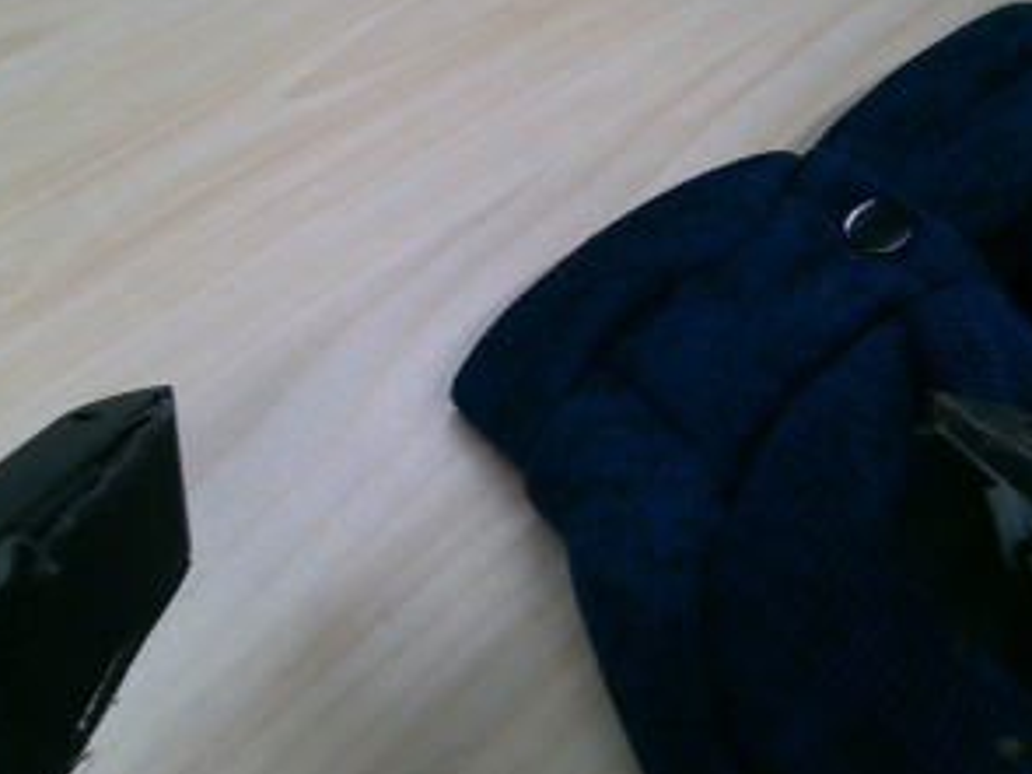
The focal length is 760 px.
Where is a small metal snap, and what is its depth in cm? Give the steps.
Pixel: (879, 225)
Endpoints: (857, 205), (900, 247)
Size in the image = sqrt((900 - 857)**2 + (247 - 205)**2) = 60 px
Actual size ~ 1.1 cm
Distance from the camera = focal length * actual size / size in the image = 760 * 1.1 / 60 = 13.9 cm
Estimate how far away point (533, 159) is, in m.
0.176
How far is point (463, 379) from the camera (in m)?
0.140
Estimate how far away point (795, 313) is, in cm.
12.6
